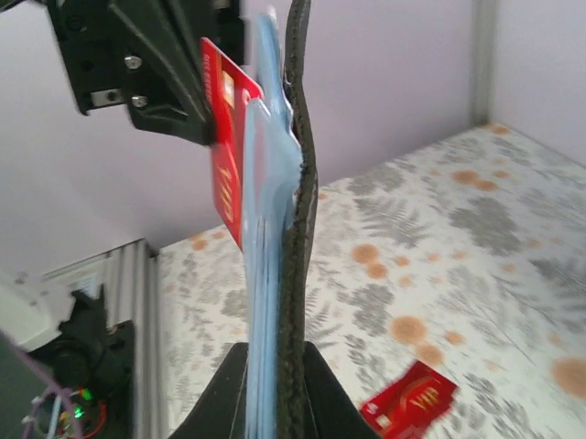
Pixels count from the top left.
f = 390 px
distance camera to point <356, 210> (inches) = 27.1
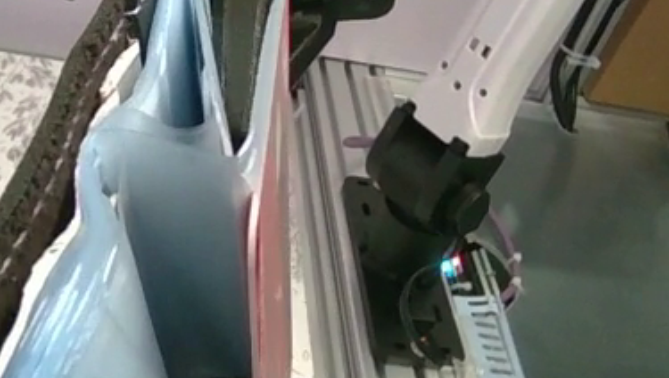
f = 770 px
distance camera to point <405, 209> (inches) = 22.8
